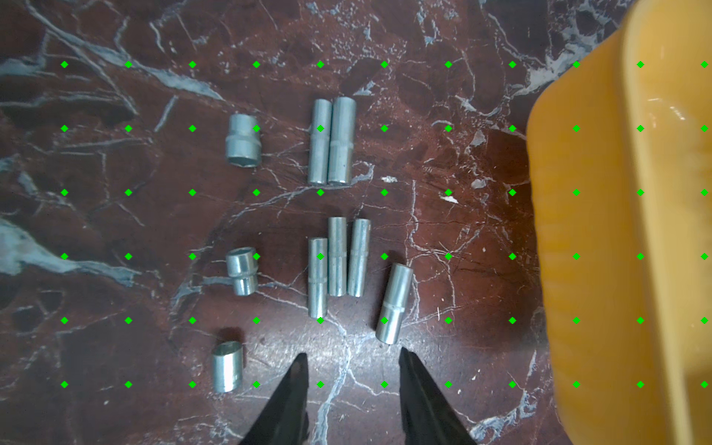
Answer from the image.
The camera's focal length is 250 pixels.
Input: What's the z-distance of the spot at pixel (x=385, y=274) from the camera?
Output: about 0.173 meters
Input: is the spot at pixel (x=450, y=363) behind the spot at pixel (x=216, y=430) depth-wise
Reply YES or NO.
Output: YES
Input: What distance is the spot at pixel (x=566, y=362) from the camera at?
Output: about 0.138 meters
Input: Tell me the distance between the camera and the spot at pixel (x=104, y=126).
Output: about 0.130 meters
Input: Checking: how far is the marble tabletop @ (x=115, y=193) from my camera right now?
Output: about 0.132 meters
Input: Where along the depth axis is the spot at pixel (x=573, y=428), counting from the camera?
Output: about 0.138 meters
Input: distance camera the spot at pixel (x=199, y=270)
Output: about 0.143 meters
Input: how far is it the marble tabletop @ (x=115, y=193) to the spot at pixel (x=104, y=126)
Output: about 0.033 meters
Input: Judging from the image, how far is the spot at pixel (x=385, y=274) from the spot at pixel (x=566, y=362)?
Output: about 0.110 meters
